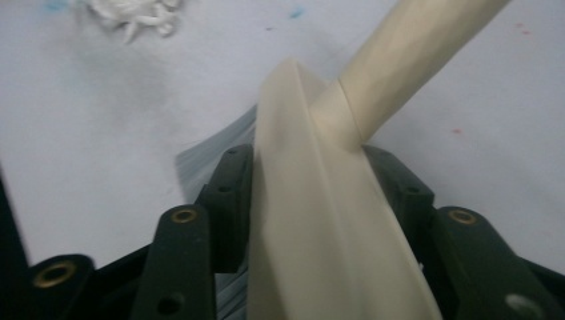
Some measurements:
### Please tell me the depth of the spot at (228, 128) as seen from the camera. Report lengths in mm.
Approximately 178 mm

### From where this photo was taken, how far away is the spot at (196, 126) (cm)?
Approximately 18 cm

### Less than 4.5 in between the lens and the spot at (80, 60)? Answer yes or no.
No

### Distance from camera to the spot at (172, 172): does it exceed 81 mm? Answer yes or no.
Yes

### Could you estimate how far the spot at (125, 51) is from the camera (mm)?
Approximately 216 mm

